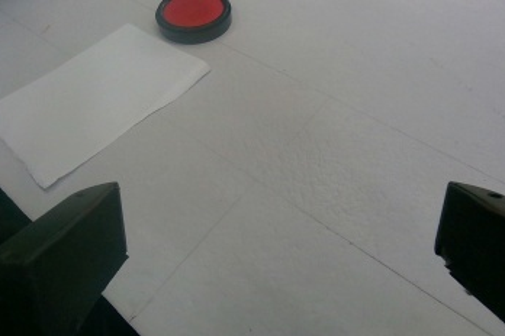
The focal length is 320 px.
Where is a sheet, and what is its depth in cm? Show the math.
Position in the image: (93, 99)
Edges: (12, 150), (169, 45)
Size in pixels = √((169 − 12)² + (150 − 45)²) = 189 px
True size ≈ 14.8 cm
Distance from the camera = focal length × true size ÷ size in pixels = 320 × 14.8 ÷ 189 = 25.1 cm
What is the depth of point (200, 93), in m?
0.25
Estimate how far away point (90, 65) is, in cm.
26.9
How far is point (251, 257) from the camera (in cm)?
17.9
